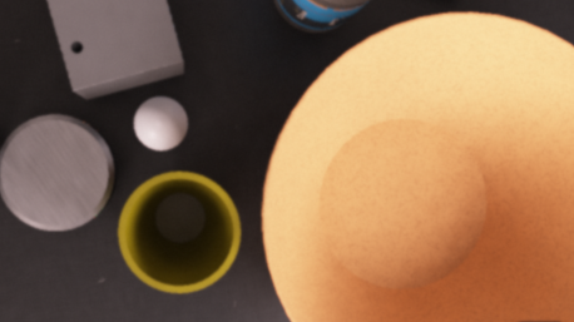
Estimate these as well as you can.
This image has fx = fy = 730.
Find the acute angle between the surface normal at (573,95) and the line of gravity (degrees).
75
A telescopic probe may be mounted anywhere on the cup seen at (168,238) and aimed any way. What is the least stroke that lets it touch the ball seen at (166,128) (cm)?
3
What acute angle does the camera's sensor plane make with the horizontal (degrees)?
8
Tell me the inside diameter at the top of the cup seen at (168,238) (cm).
7
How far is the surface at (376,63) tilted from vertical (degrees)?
24
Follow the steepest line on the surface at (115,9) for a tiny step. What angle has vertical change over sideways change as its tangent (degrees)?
0
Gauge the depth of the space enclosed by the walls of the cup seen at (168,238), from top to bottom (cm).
12
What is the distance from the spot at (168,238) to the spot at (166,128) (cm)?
9
